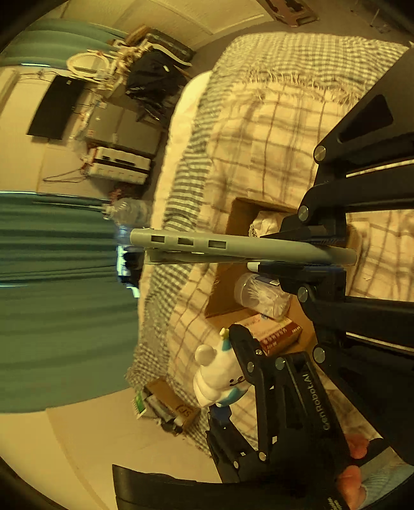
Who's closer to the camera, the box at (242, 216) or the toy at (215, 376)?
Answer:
I'd say the toy.
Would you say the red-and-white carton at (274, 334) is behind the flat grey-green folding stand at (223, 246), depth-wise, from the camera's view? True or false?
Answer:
true
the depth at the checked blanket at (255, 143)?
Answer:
Maybe 0.329 m.
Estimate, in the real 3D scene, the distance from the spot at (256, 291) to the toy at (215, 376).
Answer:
About 0.212 m, straight-line.
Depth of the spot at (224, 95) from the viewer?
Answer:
It's about 0.361 m away.
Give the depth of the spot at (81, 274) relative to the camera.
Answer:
Estimated at 1.892 m.
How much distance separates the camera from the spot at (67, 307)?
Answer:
1.337 m from the camera.
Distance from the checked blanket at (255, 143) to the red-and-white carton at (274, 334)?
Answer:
Around 0.340 m, point to point.
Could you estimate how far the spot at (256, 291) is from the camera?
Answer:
Looks like 0.325 m.
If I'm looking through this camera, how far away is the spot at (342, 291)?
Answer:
0.064 m from the camera.
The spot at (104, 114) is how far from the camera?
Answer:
Approximately 1.264 m.
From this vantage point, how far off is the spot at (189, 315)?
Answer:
It's 0.448 m away.
